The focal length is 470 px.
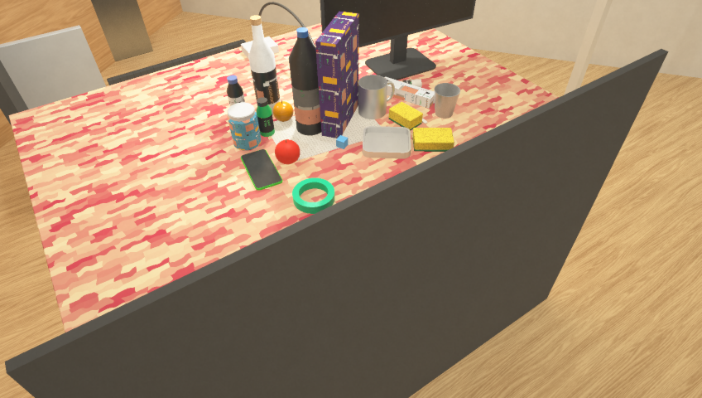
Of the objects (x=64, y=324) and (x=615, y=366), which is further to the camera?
(x=615, y=366)

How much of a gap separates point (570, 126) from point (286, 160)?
737 millimetres

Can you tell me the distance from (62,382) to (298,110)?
902 mm

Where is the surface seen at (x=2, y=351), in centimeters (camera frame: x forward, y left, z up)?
(189.1, 139.8, -61.2)

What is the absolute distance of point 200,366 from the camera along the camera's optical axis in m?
0.876

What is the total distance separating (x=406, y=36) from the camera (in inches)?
65.28

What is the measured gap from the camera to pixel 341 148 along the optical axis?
138.0cm

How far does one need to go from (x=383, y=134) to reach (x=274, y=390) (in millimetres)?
768

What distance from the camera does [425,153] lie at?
4.463ft

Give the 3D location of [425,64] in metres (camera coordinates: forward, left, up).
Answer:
(1.707, -0.271, 0.486)

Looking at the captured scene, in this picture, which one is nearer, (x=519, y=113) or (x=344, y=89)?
(x=344, y=89)

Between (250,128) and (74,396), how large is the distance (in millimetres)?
795

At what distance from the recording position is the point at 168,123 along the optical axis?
1.481 m

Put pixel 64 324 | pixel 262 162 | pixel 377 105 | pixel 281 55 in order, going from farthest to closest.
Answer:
pixel 281 55, pixel 377 105, pixel 262 162, pixel 64 324

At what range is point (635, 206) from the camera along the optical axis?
242.4 centimetres

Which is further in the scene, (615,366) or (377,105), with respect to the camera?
(615,366)

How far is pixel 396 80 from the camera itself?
1.645 m

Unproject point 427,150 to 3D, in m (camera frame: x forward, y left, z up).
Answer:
(1.364, -0.221, 0.140)

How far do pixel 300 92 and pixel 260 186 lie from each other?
0.291 meters

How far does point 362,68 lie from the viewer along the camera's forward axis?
171.1cm

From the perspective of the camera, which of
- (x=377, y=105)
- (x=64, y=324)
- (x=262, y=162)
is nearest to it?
(x=64, y=324)

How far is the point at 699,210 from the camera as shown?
2397 millimetres

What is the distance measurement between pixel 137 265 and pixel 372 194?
0.598 metres
